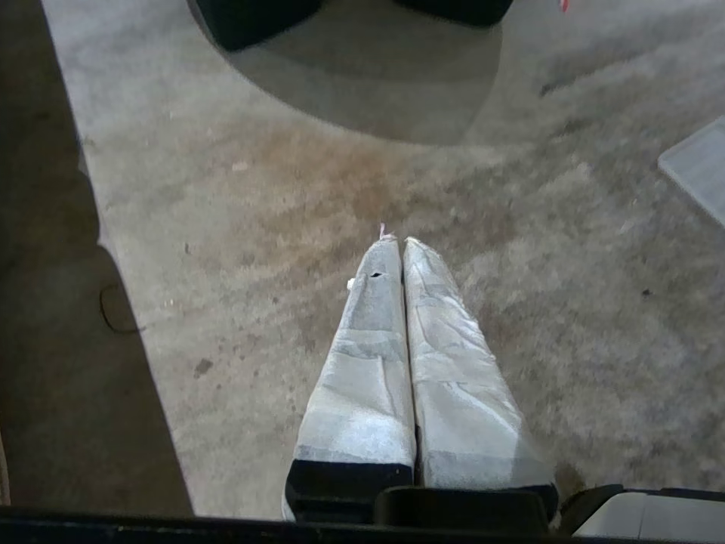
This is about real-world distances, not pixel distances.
- the spot at x=311, y=237 to the spot at x=455, y=113 straight line: 36.3 cm
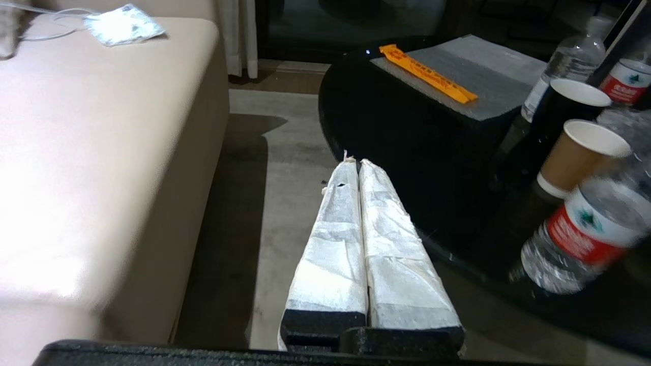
- the spot at x=81, y=68 to the spot at x=401, y=32 straight line: 149.5 cm
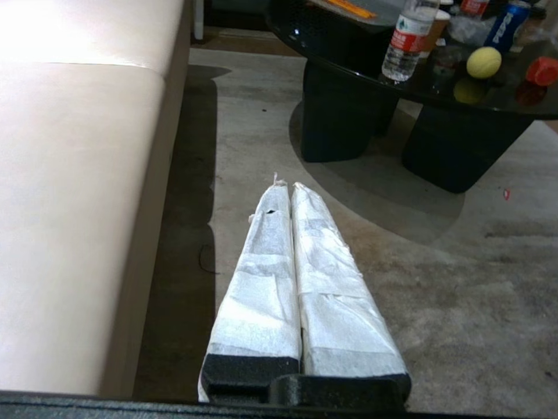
- the spot at x=20, y=96 to the spot at x=447, y=244 straight line: 107.9 cm
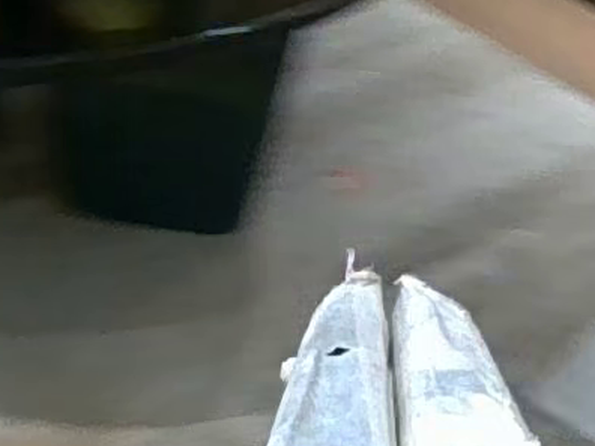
- the spot at x=147, y=419 to the spot at x=96, y=168 straight line: 34.0 cm
